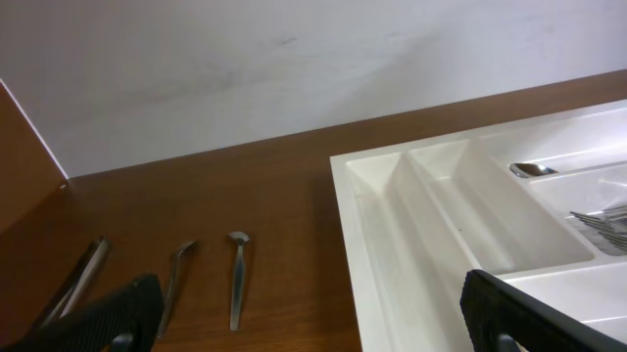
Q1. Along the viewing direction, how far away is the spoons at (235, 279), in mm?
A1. Around 334 millimetres.

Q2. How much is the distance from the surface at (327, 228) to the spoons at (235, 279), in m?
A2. Straight line: 0.116 metres.

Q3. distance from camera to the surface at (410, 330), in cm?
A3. 25.6 centimetres from the camera.

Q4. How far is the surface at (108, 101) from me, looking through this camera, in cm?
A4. The depth is 58.8 centimetres.

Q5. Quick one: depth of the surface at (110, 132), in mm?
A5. It's about 618 millimetres away.

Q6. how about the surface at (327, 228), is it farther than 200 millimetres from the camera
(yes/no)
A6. yes

